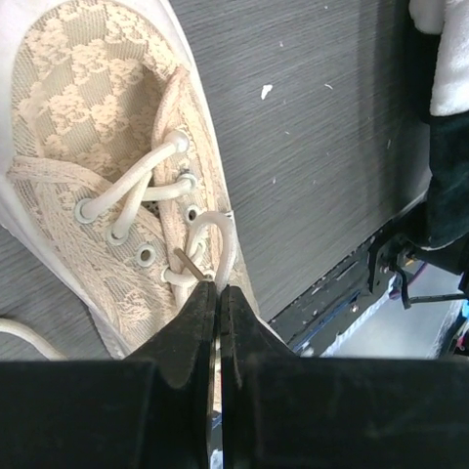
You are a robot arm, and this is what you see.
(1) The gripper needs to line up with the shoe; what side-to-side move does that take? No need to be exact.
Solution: 5 cm to the left, more or less.
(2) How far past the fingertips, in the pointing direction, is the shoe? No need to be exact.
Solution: Still 3 cm.
